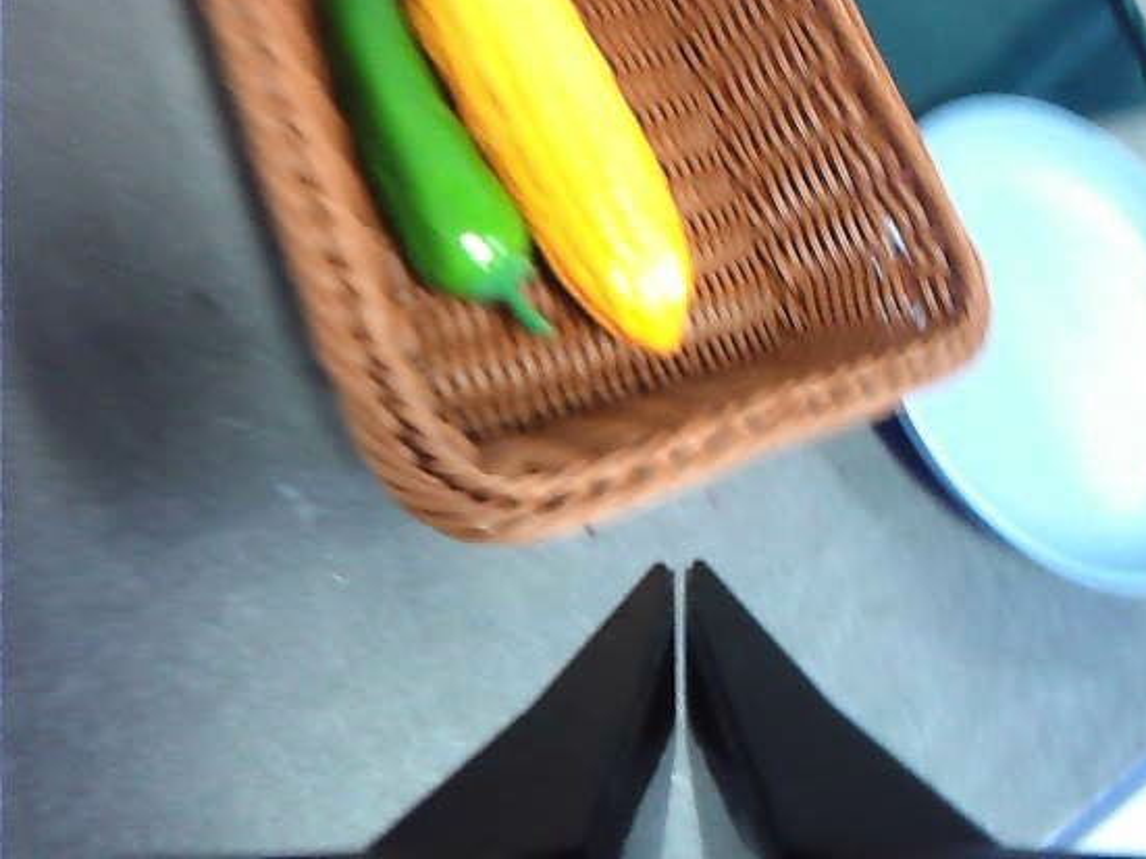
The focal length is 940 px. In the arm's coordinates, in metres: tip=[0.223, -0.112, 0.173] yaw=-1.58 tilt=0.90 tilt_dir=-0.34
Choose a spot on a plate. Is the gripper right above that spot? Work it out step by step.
Plate: pixel (1103, 433)
Going straight down, the gripper lands at: (464, 724)
Gap right in the image ≈ 0.251 m
Gap up in the image ≈ 0.121 m
Image right, in the arm's axes = (cos(yaw), sin(yaw)) = (cos(-1.58), sin(-1.58)) = (-0.009, -1.000)
Image up, in the arm's axes = (-sin(yaw), cos(yaw)) = (1.000, -0.009)
Move = gap right × image right + gap up × image up = 0.251 × (-0.009, -1.000) + 0.121 × (1.000, -0.009) = (0.119, -0.252) m
Target = tip + move = (0.223, -0.112) + (0.119, -0.252) = (0.342, -0.364) m
Distance to move = √(0.119² + (-0.252)²) = 0.279 m
Lined up (within 0.02 m)? 0.279 ≥ 0.02, so no
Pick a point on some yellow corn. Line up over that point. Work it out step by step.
Yellow corn: pixel (514, 53)
Going straight down, the gripper lands at: (464, 724)
Gap right in the image ≈ -0.016 m (measured in the arm's xy plane; from this camera angle, the point appears right of the landing spot)
Gap up in the image ≈ 0.174 m
Image right, in the arm's axes = (cos(yaw), sin(yaw)) = (cos(-1.58), sin(-1.58)) = (-0.009, -1.000)
Image up, in the arm's axes = (-sin(yaw), cos(yaw)) = (1.000, -0.009)
Move = gap right × image right + gap up × image up = -0.016 × (-0.009, -1.000) + 0.174 × (1.000, -0.009) = (0.174, 0.014) m
Target = tip + move = (0.223, -0.112) + (0.174, 0.014) = (0.397, -0.098) m
Distance to move = √(0.174² + 0.014²) = 0.175 m
Lined up already (within 0.02 m)? 0.175 ≥ 0.02, so no
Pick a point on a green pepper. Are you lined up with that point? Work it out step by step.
Green pepper: pixel (460, 225)
Going straight down, the gripper lands at: (464, 724)
Gap right in the image ≈ -0.023 m
Gap up in the image ≈ 0.124 m
Image right, in the arm's axes = (cos(yaw), sin(yaw)) = (cos(-1.58), sin(-1.58)) = (-0.009, -1.000)
Image up, in the arm's axes = (-sin(yaw), cos(yaw)) = (1.000, -0.009)
Move = gap right × image right + gap up × image up = -0.023 × (-0.009, -1.000) + 0.124 × (1.000, -0.009) = (0.124, 0.022) m
Target = tip + move = (0.223, -0.112) + (0.124, 0.022) = (0.347, -0.090) m
Distance to move = √(0.124² + 0.022²) = 0.126 m
Lined up (within 0.02 m)? 0.126 ≥ 0.02, so no
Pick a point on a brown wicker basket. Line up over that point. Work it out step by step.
Brown wicker basket: pixel (843, 296)
Going straight down, the gripper lands at: (464, 724)
Gap right in the image ≈ 0.110 m
Gap up in the image ≈ 0.138 m
Image right, in the arm's axes = (cos(yaw), sin(yaw)) = (cos(-1.58), sin(-1.58)) = (-0.009, -1.000)
Image up, in the arm's axes = (-sin(yaw), cos(yaw)) = (1.000, -0.009)
Move = gap right × image right + gap up × image up = 0.110 × (-0.009, -1.000) + 0.138 × (1.000, -0.009) = (0.137, -0.111) m
Target = tip + move = (0.223, -0.112) + (0.137, -0.111) = (0.360, -0.223) m
Distance to move = √(0.137² + (-0.111)²) = 0.176 m
Lined up already (within 0.02 m)? 0.176 ≥ 0.02, so no
